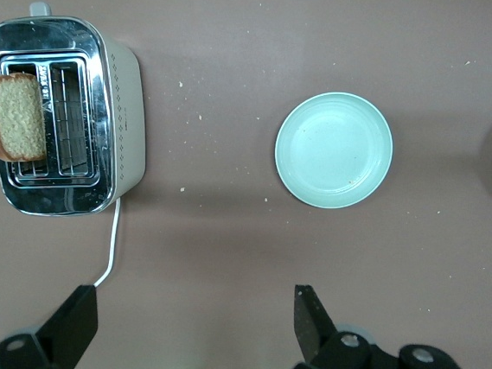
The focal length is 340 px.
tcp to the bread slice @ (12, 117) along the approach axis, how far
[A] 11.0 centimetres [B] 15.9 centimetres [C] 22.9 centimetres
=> C
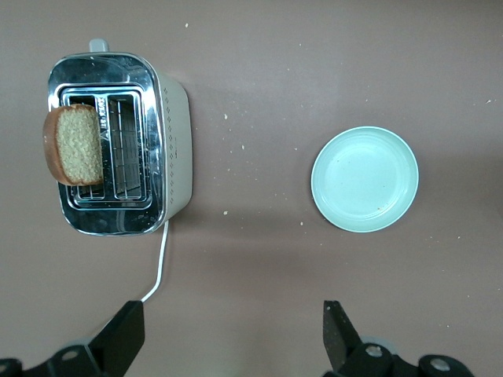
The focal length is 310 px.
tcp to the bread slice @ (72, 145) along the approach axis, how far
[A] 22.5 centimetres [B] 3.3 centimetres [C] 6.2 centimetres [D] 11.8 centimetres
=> A
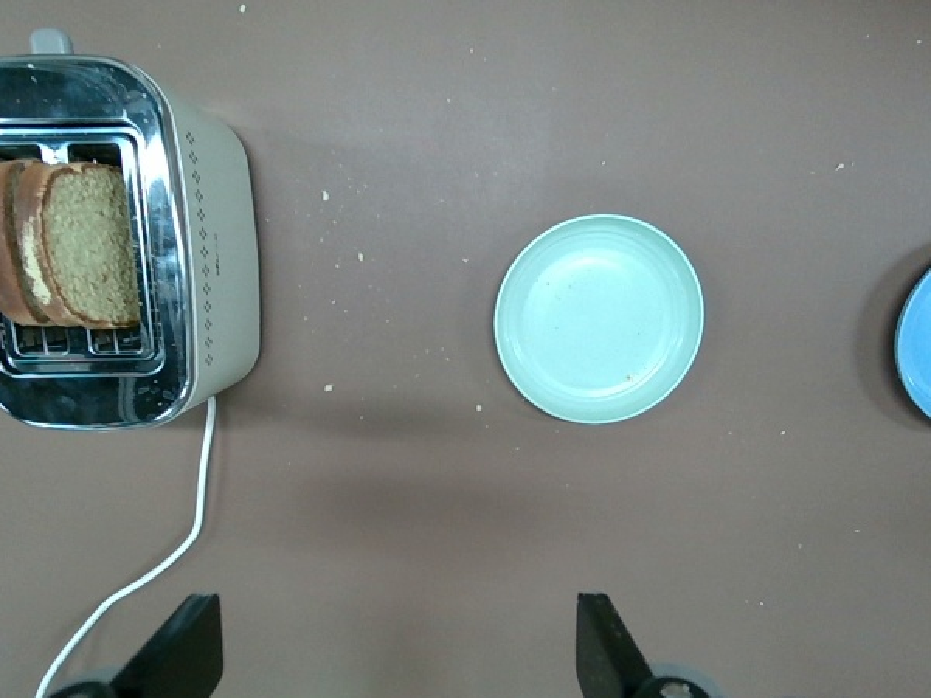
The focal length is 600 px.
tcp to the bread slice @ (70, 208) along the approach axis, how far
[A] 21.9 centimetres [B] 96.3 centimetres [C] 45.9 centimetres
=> A
